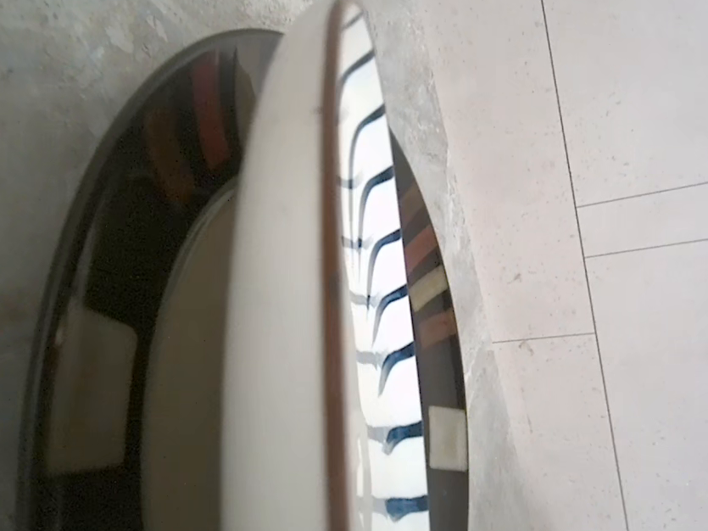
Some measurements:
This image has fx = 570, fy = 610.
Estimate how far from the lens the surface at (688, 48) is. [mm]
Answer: 376mm
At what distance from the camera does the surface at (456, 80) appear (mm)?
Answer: 431mm
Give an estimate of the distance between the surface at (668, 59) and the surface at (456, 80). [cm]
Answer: 13.5cm
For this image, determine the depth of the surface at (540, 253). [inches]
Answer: 17.9in
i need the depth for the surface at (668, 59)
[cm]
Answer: 38.2cm
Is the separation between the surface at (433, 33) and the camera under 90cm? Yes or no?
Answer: Yes
